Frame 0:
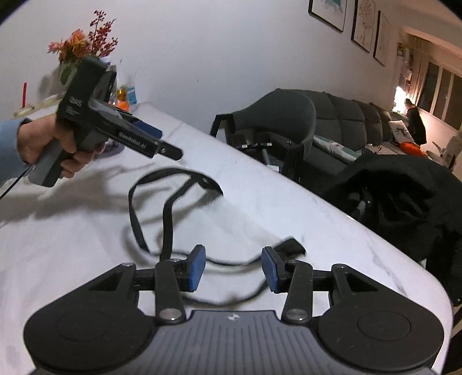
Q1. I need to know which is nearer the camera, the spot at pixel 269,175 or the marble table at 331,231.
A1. Pretty sure it's the marble table at 331,231.

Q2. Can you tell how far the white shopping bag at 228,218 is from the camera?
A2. Maybe 28.1cm.

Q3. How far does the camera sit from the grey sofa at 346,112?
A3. 156.2cm or so.

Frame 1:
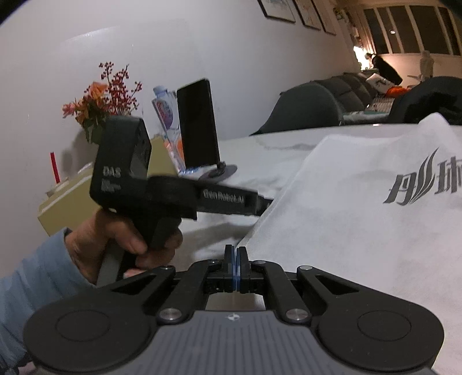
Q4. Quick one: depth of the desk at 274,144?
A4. Roughly 49.2cm.

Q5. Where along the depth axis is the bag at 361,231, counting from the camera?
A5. Looks like 17.4cm.

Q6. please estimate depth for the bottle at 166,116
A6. Around 44.5cm.

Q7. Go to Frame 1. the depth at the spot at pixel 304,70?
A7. Its depth is about 158.7cm.

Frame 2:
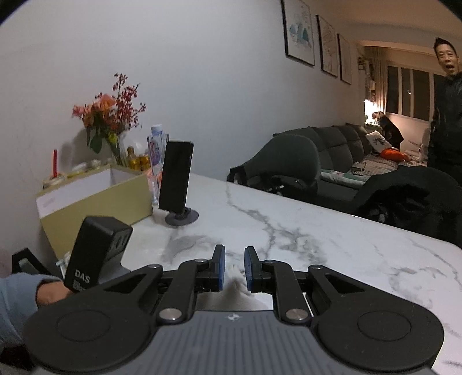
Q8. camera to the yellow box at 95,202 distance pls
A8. The camera is 40.9cm from the yellow box at 95,202.

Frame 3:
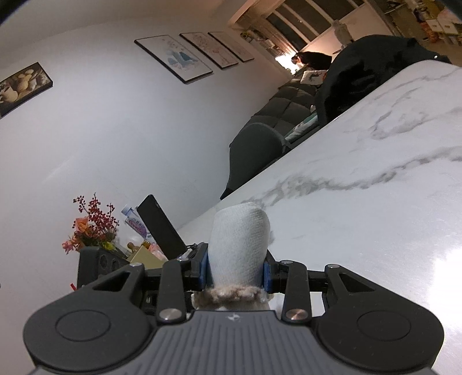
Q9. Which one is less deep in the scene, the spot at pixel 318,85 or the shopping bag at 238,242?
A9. I'd say the shopping bag at 238,242.

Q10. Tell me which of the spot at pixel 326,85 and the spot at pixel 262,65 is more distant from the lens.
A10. The more distant is the spot at pixel 262,65.

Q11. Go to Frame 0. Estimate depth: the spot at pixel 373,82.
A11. 199.1cm.

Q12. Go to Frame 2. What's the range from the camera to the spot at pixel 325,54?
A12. It's roughly 185.3cm from the lens.

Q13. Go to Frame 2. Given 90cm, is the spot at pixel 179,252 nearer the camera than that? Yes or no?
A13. Yes.

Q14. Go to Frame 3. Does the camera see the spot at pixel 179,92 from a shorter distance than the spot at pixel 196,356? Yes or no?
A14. No.

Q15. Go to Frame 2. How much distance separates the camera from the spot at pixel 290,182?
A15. About 126.9cm.

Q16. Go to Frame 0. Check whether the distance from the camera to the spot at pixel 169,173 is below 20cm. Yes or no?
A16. No.

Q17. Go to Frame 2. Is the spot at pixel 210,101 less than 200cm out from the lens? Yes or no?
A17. Yes.

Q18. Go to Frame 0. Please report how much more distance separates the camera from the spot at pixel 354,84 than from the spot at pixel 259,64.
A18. Depth difference is 69.0cm.

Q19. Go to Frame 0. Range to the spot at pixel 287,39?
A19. Approximately 106.0cm.

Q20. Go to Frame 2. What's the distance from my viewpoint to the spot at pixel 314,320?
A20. 5.4cm, roughly.

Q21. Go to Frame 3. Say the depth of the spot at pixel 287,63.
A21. It's roughly 365.0cm from the lens.

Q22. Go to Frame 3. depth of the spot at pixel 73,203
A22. Somewhere near 77.1cm.

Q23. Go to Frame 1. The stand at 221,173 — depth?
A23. Looks like 43.3cm.

